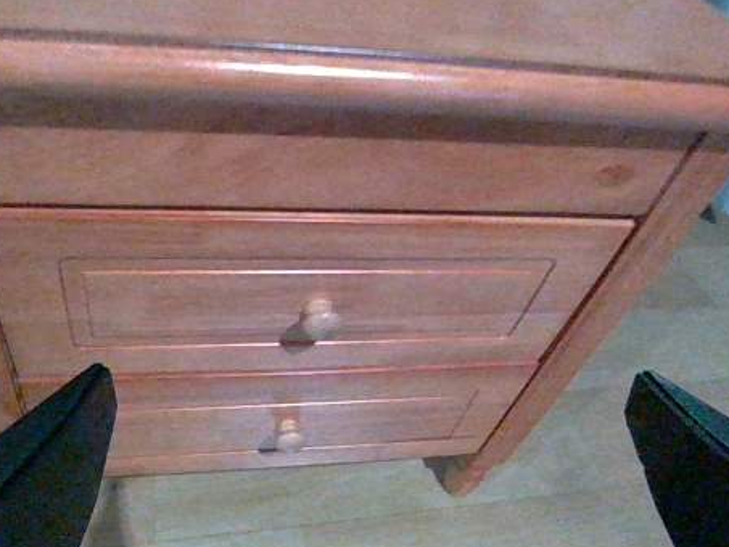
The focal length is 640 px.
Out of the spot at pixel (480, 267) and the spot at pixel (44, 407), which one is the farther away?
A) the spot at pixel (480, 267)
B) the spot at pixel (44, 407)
A
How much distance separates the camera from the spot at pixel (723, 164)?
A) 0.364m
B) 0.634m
A
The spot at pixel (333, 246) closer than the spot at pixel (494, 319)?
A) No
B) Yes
B
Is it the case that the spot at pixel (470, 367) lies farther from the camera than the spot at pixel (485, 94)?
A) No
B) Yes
B
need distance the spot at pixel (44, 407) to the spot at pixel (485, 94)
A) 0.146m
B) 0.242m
B
